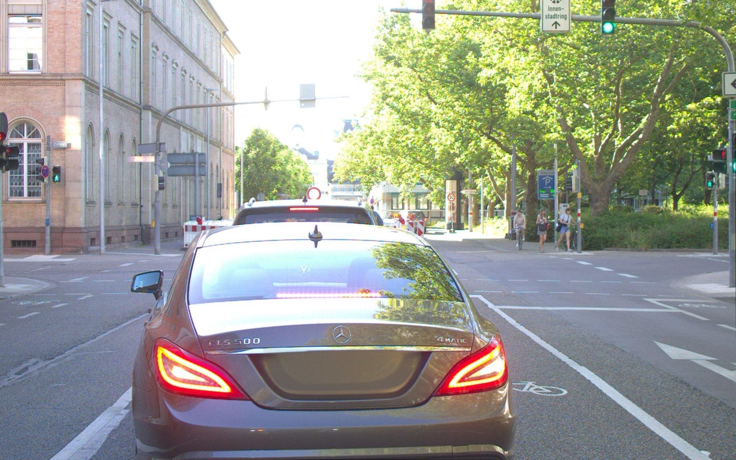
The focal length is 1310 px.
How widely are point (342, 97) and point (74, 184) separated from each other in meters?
10.2

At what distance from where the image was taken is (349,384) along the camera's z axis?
5.71 m

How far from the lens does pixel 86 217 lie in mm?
44340

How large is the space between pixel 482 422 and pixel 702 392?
6.06m

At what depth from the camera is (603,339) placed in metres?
15.9

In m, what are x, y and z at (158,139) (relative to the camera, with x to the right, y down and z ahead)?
(-8.94, -3.69, 56.73)

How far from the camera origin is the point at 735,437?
8.98 metres

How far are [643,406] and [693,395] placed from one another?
88 centimetres

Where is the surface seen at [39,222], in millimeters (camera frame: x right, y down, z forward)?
(-11028, -106, 44398)

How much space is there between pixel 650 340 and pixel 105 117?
3344cm

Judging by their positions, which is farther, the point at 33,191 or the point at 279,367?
the point at 33,191

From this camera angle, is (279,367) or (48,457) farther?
(48,457)

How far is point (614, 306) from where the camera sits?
70.4 ft

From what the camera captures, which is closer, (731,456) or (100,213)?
(731,456)

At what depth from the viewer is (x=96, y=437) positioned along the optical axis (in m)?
8.98

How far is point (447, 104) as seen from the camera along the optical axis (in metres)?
68.1

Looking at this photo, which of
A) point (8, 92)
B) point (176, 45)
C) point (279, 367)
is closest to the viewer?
point (279, 367)

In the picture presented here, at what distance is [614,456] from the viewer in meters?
8.27

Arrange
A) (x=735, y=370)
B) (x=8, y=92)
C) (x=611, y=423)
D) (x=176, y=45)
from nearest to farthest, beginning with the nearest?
(x=611, y=423), (x=735, y=370), (x=8, y=92), (x=176, y=45)

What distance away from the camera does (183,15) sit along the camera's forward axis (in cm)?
6404

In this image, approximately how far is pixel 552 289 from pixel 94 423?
16761 mm

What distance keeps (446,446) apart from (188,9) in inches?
2444

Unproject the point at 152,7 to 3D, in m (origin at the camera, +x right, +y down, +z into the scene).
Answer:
(-9.03, -9.17, 55.62)
